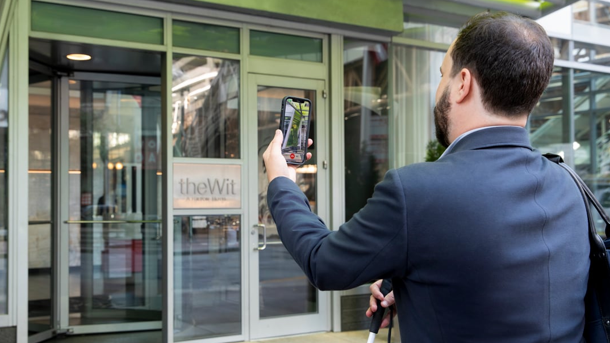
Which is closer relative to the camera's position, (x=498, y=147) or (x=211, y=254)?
(x=498, y=147)

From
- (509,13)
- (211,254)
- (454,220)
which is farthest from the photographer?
(211,254)

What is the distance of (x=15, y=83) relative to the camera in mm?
5317

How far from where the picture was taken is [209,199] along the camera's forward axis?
6.27m

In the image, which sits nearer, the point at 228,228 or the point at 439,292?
the point at 439,292

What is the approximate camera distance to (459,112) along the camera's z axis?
1.30 m

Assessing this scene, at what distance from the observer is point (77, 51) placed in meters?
6.17

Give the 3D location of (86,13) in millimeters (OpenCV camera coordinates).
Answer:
(-1894, -1369, 5641)

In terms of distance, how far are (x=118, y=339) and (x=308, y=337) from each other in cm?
198

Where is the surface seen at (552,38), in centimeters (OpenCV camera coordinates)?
(331, -178, 878)

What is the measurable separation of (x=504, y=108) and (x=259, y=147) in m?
5.38

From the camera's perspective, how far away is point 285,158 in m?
1.50

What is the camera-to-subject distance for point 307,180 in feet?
22.6

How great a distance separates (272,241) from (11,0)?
322cm

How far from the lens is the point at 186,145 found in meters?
6.22

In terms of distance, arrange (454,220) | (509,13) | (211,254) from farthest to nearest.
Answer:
(211,254), (509,13), (454,220)

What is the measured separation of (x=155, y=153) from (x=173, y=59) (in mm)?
1648

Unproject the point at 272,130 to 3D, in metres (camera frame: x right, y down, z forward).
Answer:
(-0.33, -0.42, 6.65)

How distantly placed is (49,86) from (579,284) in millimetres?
6567

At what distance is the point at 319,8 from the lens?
645 cm

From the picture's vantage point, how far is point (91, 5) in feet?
18.5

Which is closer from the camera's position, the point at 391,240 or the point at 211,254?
the point at 391,240

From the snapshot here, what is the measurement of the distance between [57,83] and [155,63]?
3.54 feet
